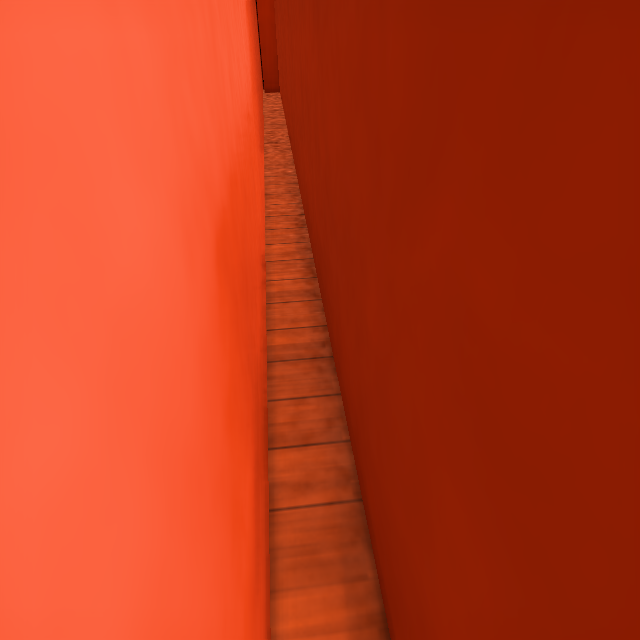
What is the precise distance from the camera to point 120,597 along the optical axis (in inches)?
7.09

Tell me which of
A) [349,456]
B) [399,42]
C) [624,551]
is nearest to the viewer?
[624,551]

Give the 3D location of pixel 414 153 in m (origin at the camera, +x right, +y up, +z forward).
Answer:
(0.106, 0.186, 0.451)

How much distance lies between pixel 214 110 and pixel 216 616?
634 millimetres

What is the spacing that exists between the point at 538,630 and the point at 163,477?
277mm

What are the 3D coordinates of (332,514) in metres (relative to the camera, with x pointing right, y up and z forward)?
(0.031, -0.487, 1.010)

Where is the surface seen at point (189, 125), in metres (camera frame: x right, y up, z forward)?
(-0.134, 0.199, 0.413)

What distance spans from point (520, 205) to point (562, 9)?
102 millimetres

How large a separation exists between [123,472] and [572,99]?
0.963 feet

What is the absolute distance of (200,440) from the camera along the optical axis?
35.3 cm

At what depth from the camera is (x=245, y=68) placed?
157.1cm

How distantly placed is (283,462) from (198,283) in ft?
2.78

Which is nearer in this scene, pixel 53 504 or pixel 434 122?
pixel 53 504

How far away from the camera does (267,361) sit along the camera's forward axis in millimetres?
1444

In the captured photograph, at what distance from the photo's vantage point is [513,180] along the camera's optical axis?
10.52 inches

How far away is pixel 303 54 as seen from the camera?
66.65 inches

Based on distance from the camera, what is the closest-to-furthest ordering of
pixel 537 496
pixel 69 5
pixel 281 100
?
pixel 69 5 → pixel 537 496 → pixel 281 100

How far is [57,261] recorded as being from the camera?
15.1 centimetres

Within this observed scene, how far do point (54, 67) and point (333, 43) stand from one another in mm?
947

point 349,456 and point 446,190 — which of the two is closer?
point 446,190

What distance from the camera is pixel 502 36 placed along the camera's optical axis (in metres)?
0.27

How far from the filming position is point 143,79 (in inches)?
10.74

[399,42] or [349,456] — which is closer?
[399,42]
